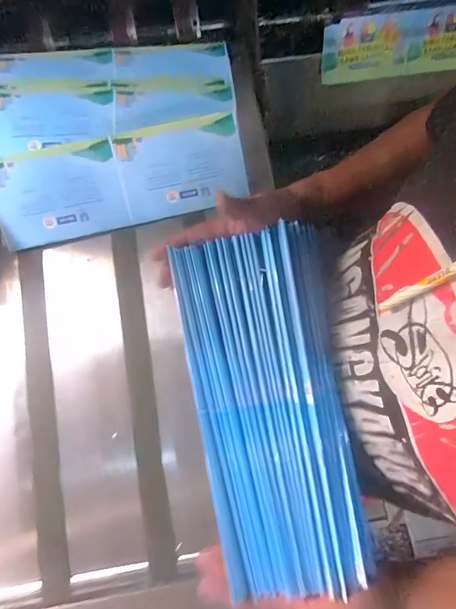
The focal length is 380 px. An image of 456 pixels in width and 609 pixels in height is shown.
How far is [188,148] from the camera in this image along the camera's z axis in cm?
48.0

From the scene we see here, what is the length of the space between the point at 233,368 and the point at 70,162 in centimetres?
32.5

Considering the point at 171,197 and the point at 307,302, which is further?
the point at 171,197

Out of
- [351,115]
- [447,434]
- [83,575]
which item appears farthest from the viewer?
[351,115]

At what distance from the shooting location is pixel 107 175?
1.572ft

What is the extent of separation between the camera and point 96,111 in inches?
19.60

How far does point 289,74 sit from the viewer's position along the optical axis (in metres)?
0.689

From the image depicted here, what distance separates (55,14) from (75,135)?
0.597 feet

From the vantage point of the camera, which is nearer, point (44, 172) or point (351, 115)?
point (44, 172)

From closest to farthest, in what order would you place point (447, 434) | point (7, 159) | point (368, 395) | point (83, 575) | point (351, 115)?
point (447, 434)
point (368, 395)
point (83, 575)
point (7, 159)
point (351, 115)

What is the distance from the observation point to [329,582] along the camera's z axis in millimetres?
288

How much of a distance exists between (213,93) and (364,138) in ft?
1.348

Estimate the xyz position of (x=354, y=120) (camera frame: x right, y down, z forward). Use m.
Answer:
(0.251, -0.361, 0.769)

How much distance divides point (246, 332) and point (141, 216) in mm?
233

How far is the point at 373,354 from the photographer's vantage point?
291mm

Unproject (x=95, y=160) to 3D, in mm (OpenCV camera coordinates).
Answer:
(-159, -172, 475)

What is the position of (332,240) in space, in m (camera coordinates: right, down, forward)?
(0.103, -0.062, 0.375)

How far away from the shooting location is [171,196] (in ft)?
1.612

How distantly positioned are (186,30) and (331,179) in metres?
0.356

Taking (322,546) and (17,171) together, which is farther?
(17,171)

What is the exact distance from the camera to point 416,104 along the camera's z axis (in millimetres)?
762

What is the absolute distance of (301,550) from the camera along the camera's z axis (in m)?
0.301

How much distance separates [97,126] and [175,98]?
10.4 centimetres
